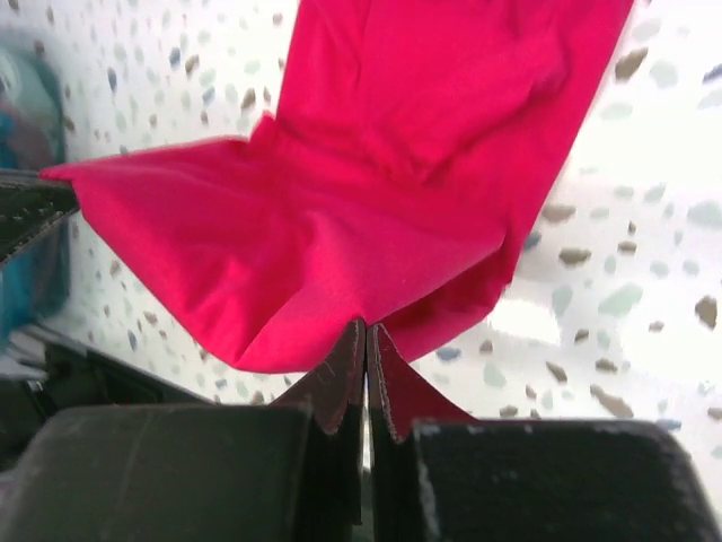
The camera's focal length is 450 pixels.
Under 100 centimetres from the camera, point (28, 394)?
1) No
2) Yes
2

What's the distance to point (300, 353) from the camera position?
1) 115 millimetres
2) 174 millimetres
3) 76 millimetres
2

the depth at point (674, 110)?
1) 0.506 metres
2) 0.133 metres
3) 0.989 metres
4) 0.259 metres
4

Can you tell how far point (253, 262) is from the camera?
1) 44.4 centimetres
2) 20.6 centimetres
2

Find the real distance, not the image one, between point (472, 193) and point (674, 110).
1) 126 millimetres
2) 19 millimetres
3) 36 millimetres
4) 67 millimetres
1

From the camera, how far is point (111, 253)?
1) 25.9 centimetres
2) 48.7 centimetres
2

